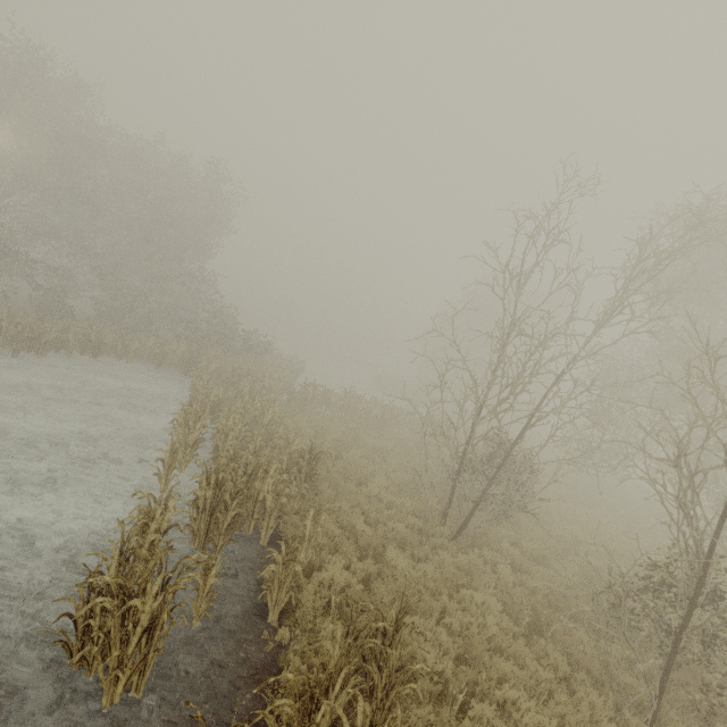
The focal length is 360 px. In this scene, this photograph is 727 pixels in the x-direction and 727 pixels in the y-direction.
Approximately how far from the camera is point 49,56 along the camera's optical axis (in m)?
24.1

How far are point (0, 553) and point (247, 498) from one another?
13.0 feet

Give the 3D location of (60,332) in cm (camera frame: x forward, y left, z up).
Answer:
(1859, 1549, 160)

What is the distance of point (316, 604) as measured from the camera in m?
6.00

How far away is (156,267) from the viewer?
28438 mm

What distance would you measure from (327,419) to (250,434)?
9.09 meters

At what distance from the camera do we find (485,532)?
426 inches

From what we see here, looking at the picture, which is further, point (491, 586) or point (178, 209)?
point (178, 209)

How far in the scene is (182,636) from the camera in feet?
18.0

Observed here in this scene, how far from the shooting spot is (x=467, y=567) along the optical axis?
8.72m

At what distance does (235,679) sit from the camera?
5.06 meters

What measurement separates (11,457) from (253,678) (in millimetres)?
8276

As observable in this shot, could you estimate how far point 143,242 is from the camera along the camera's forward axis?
1015 inches

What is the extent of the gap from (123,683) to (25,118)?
1247 inches

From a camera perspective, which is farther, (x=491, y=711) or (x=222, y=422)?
(x=222, y=422)

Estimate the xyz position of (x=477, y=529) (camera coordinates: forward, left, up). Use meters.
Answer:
(11.23, -3.53, -5.14)

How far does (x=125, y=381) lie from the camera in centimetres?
1764

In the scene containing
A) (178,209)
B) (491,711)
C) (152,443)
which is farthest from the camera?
(178,209)

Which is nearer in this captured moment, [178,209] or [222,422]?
[222,422]

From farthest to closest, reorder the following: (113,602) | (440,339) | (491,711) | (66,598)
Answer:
(440,339), (491,711), (66,598), (113,602)

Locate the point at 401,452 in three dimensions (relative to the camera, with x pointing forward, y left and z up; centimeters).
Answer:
(1773, -186, -435)

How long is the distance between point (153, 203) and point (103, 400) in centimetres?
1811

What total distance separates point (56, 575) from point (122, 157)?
32.3 meters
